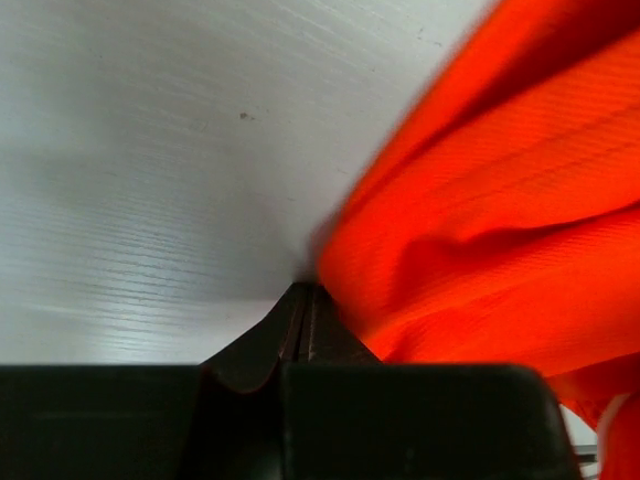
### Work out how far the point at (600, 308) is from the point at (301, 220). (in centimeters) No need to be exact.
about 11 centimeters

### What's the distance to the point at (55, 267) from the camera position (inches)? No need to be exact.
about 5 inches

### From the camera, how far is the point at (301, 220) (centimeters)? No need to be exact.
about 12 centimeters

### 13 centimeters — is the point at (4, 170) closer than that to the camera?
yep

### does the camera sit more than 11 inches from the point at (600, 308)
nope

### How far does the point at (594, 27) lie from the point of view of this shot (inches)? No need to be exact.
about 3 inches

